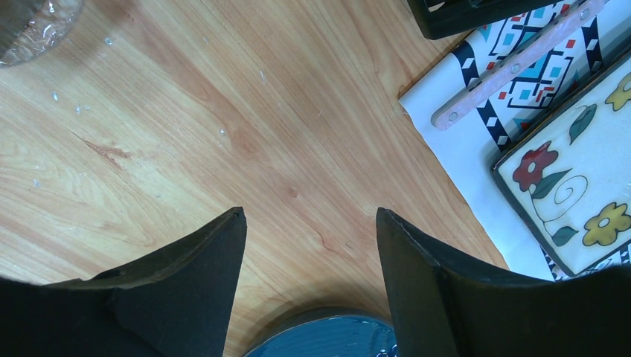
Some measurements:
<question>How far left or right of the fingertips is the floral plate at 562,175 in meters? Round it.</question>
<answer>right by 0.21</answer>
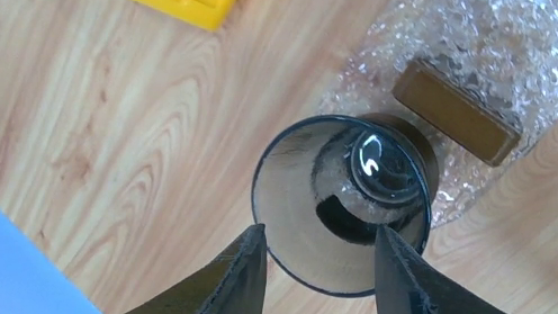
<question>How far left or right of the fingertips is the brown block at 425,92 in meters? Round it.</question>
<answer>right by 0.05</answer>
